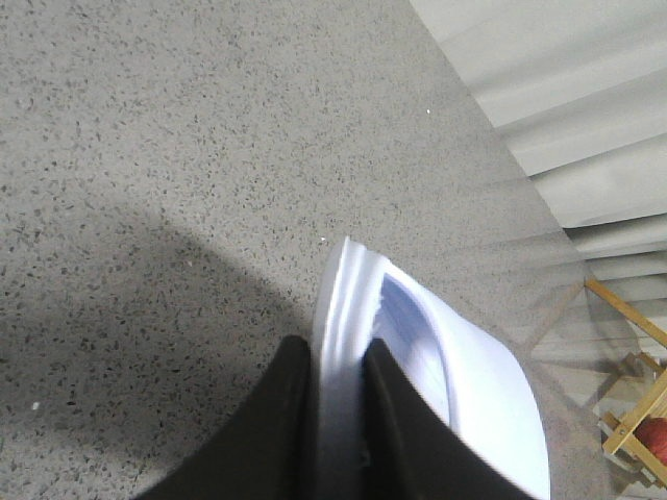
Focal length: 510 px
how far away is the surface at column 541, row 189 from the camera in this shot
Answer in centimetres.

81.6 centimetres

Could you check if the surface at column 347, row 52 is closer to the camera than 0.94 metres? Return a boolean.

true

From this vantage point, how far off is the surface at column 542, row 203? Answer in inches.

31.9 inches

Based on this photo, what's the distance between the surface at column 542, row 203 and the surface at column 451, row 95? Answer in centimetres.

31.6 centimetres

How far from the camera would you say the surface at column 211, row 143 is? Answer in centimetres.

28.1 centimetres

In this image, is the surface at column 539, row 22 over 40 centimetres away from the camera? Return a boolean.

true

